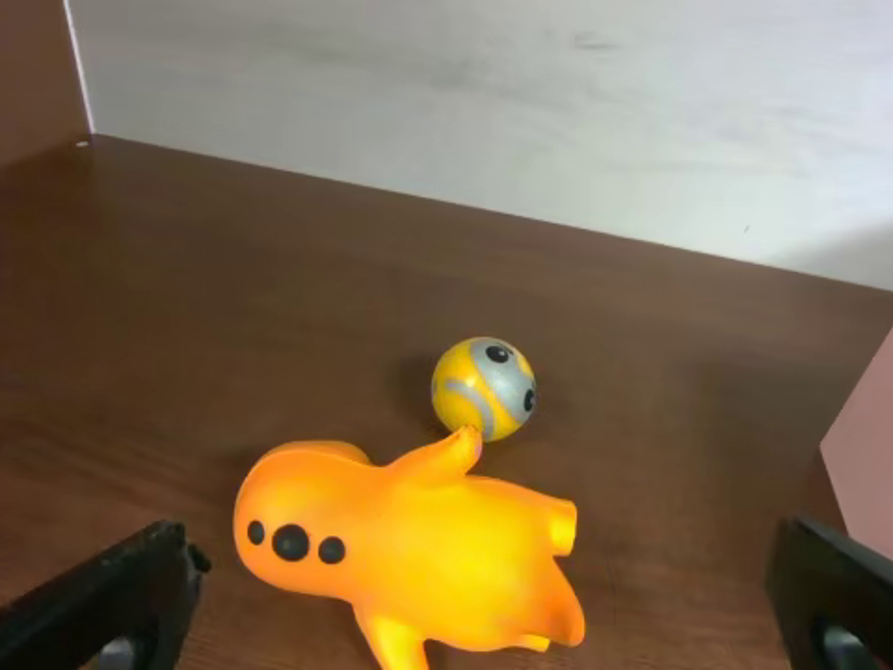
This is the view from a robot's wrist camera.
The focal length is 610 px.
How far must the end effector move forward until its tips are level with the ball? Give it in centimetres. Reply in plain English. About 19.5cm, forward only.
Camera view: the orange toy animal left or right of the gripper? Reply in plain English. Left.
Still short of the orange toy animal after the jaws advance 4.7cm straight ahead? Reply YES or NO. YES
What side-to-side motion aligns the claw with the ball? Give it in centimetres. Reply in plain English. Roughly 0.3cm to the left.
